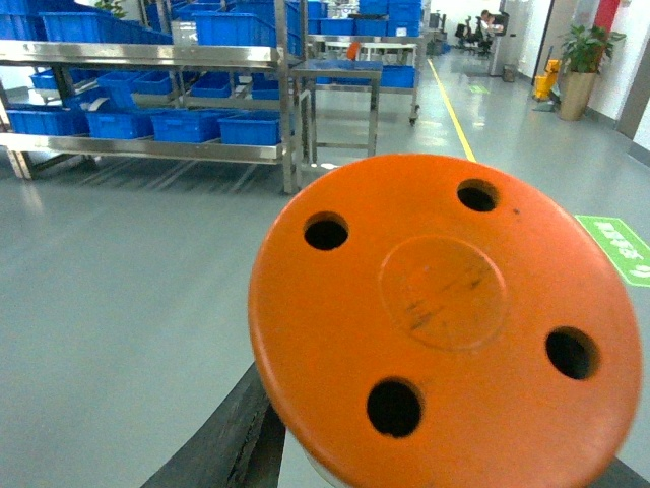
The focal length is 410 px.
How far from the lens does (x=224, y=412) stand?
8.0 cm

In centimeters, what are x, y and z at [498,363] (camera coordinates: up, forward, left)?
(-2.0, 7.3, -3.0)

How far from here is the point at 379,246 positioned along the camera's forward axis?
0.085m

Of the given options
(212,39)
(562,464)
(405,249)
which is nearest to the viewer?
(562,464)

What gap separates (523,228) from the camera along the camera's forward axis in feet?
0.280

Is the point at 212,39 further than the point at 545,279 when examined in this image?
Yes

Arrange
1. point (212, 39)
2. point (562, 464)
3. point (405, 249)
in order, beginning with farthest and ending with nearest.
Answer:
point (212, 39), point (405, 249), point (562, 464)

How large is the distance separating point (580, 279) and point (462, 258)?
2.3 centimetres

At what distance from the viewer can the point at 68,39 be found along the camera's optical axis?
2.203 metres

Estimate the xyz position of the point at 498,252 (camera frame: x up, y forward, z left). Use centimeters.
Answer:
(0.0, 8.3, -3.3)

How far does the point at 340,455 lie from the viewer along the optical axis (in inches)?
2.59

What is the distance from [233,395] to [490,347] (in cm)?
5.3

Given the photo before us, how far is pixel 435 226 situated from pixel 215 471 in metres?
0.062

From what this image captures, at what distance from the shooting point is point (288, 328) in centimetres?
7.6

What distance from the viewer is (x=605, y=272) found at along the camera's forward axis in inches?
3.20

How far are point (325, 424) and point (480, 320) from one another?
34 mm

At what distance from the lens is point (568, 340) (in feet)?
0.258

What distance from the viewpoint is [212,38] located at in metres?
2.122

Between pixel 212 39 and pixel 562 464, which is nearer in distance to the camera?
pixel 562 464

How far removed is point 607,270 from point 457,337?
0.115ft

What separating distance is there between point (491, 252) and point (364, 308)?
0.093ft

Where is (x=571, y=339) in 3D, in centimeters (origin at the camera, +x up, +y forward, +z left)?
(-1.7, 7.8, -4.6)
